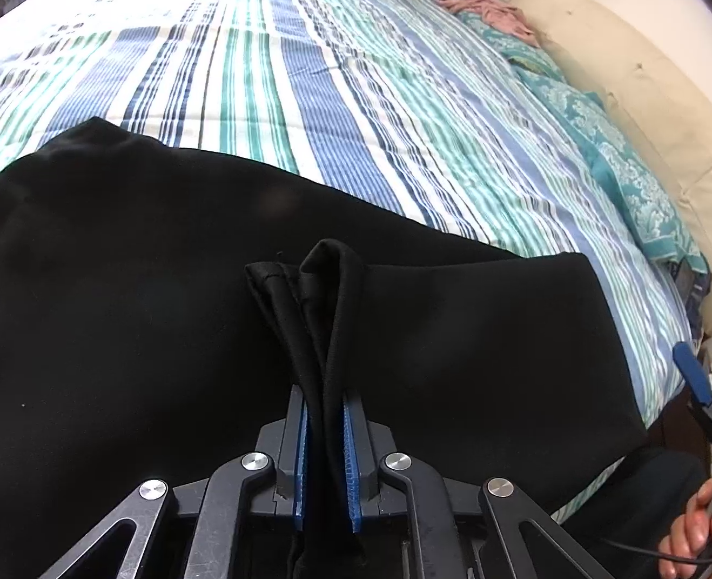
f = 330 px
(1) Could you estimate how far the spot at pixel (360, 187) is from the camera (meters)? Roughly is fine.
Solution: 0.22 meters
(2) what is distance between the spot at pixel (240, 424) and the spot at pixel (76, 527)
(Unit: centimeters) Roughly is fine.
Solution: 8 centimeters
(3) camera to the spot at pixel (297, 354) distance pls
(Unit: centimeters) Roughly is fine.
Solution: 11 centimeters
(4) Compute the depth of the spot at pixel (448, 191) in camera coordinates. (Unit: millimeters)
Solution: 266 millimeters
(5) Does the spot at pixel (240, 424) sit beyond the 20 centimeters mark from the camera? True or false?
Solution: false
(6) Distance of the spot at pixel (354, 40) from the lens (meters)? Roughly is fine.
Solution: 0.43 meters
